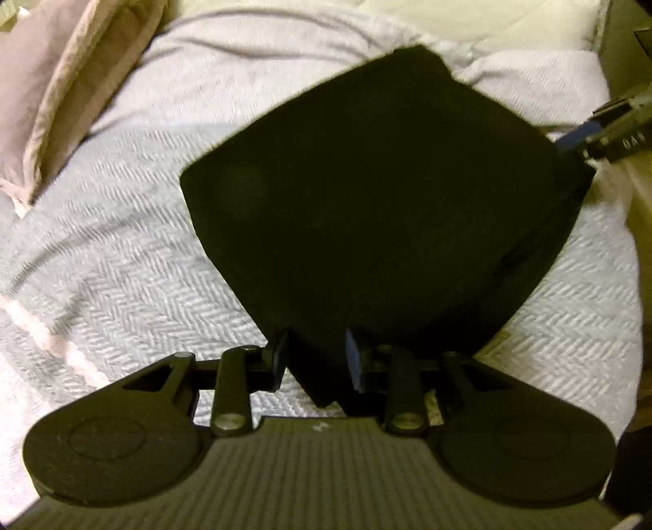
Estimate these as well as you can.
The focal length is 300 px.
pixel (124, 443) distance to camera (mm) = 47
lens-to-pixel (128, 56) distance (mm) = 344
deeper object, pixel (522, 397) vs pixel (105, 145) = pixel (105, 145)
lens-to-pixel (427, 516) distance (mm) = 36
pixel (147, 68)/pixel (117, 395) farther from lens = pixel (147, 68)
